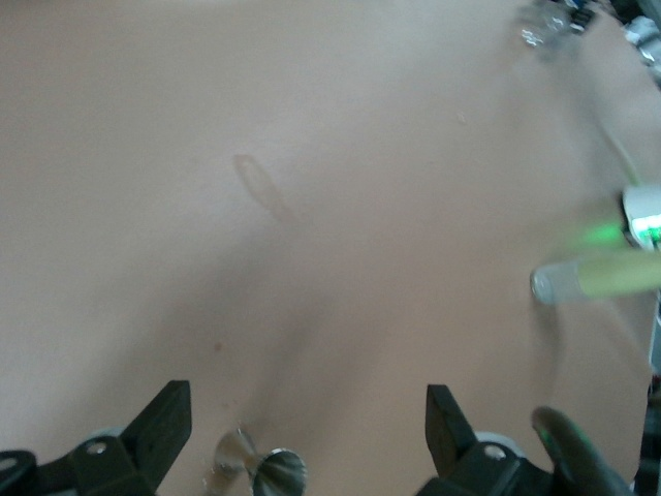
- the spot at pixel [372, 66]–the silvery hourglass measure at pixel [265, 472] distance: 601 mm
- the silvery hourglass measure at pixel [265, 472] distance from viewpoint: 322 mm
- the spot at pixel [372, 66] camera depth: 657 mm
